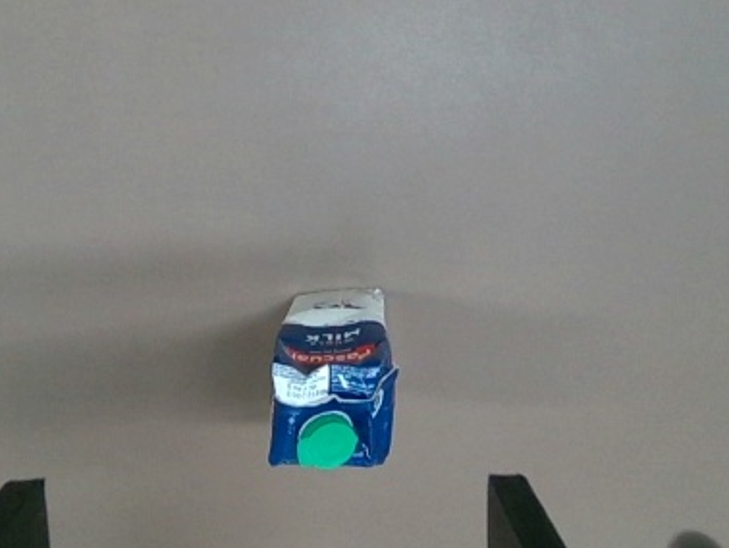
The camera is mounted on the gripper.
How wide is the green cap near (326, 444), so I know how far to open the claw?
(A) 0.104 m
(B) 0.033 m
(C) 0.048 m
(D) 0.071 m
(B) 0.033 m
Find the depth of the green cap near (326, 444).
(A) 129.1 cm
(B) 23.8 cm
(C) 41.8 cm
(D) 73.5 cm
(C) 41.8 cm
